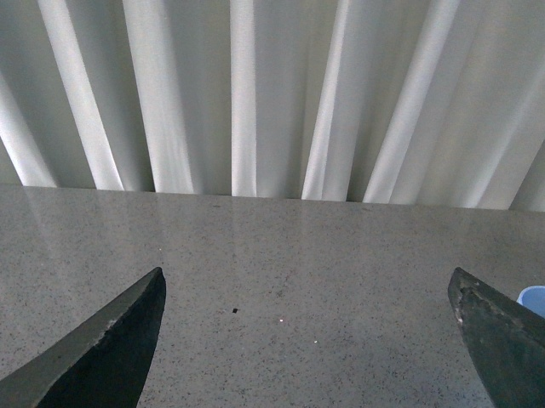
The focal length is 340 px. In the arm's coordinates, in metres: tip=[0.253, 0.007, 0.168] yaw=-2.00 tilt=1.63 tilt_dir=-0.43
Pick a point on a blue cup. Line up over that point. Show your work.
Blue cup: at (532, 297)
Spot straight below the gripper: below the picture
Gap right in the picture ≈ 0.246 m
Gap up in the picture ≈ 0.167 m
Picture right, in the arm's axes = (cos(yaw), sin(yaw)) = (cos(-2.00), sin(-2.00)) = (-0.416, -0.909)
Picture up, in the arm's axes = (-sin(yaw), cos(yaw)) = (0.909, -0.416)
Move = gap right × picture right + gap up × picture up = 0.246 × (-0.416, -0.909) + 0.167 × (0.909, -0.416) = (0.049, -0.293) m
Target = tip + move = (0.253, 0.007) + (0.049, -0.293) = (0.302, -0.286) m
Distance to move = √(0.049² + (-0.293)²) = 0.297 m
Lined up to begin with (within 0.02 m)? 0.297 ≥ 0.02, so no
